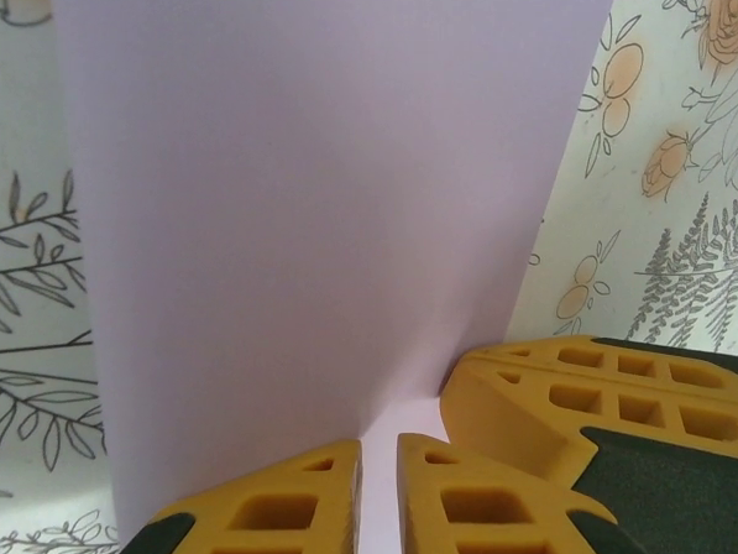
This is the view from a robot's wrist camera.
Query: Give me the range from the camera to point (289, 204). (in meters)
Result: 0.074
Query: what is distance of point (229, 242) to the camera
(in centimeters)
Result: 7.1
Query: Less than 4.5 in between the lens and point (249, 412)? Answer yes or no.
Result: yes
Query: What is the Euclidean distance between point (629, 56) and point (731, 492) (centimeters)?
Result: 8.6
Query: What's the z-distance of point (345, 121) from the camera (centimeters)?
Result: 7.3
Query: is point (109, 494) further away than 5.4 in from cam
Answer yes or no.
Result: no
